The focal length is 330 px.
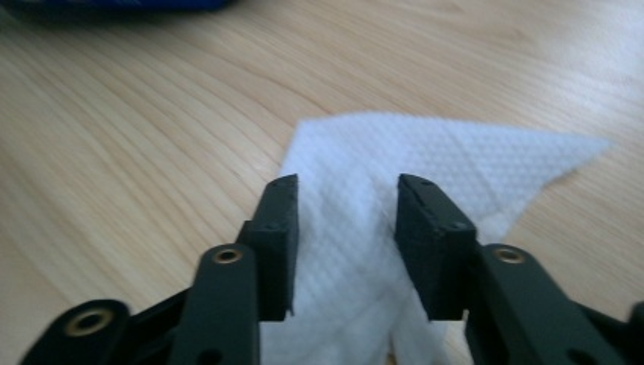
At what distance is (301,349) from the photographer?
0.297 ft

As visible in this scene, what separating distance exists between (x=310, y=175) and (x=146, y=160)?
0.237 feet

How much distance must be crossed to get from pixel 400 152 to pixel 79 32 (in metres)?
0.18

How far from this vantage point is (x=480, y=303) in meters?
0.07

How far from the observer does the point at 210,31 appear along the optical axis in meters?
0.17

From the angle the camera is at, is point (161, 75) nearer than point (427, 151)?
No

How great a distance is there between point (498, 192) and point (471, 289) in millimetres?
64

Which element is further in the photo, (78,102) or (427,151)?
(78,102)

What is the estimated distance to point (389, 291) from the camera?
98 millimetres

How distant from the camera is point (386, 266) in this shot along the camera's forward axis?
9.6 centimetres

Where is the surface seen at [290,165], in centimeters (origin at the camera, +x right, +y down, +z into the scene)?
(-1.0, -0.7, 11.6)

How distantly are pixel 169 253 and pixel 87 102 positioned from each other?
0.294 ft

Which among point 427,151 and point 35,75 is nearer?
point 427,151

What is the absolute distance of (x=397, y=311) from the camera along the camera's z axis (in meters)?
0.10

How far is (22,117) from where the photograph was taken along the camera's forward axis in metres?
0.15

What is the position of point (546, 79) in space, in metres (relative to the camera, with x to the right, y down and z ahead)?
(0.102, -0.047, 0.147)

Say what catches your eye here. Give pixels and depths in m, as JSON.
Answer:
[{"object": "wipe", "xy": [442, 152], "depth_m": 0.116}]

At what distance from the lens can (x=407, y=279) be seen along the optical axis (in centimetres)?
9.3
